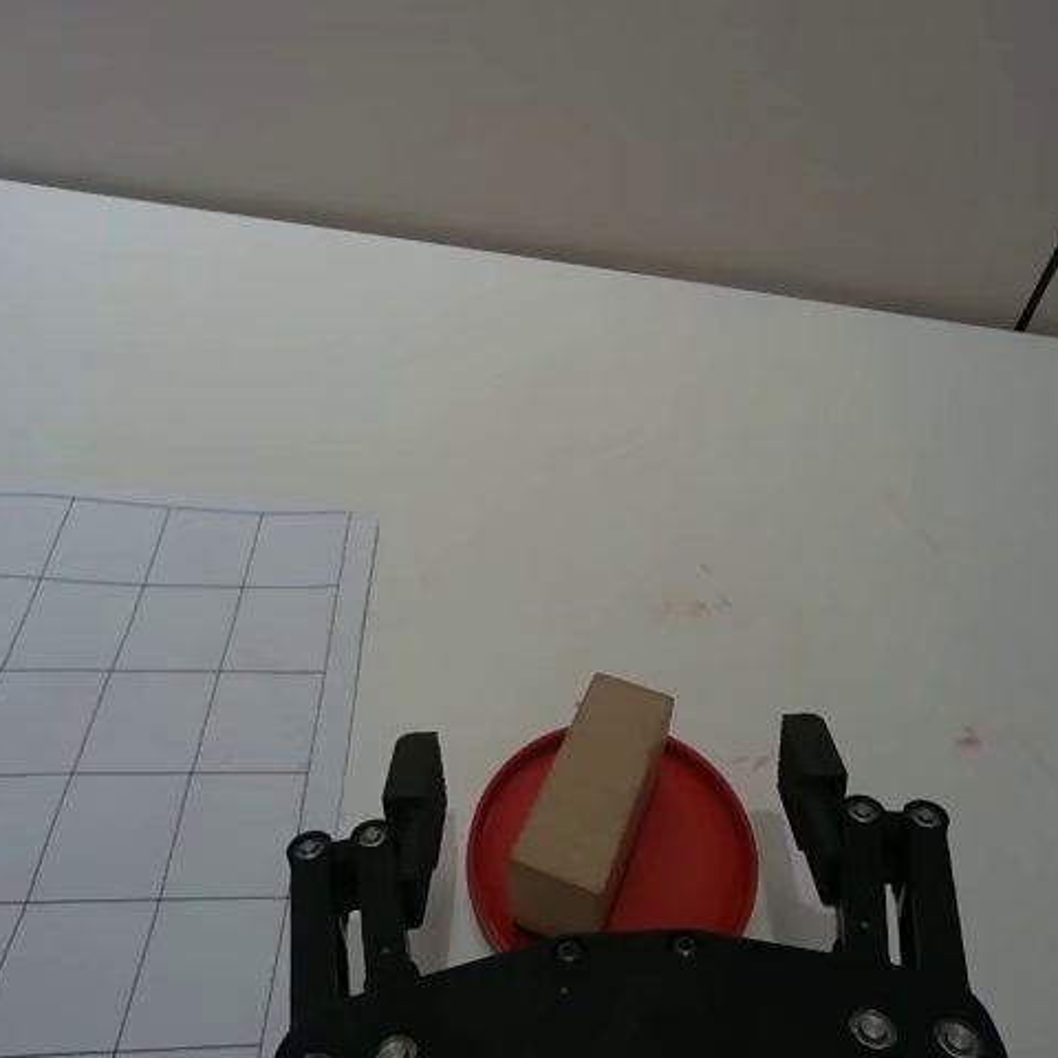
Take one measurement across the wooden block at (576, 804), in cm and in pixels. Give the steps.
Real size ≈ 2.0 cm
Edges: (541, 792), (636, 825)
Apparent size = √((636 - 541)² + (825 - 792)²) = 101 px
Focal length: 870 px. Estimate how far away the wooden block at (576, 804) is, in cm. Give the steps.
Distance from the camera = focal length · real size / apparent size = 870 · 2.0 / 101 = 17.2 cm
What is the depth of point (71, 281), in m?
0.32
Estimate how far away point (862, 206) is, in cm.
37.4
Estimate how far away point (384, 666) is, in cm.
23.8
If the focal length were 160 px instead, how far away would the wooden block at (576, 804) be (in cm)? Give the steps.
Distance from the camera = focal length · real size / apparent size = 160 · 2.0 / 101 = 3.2 cm
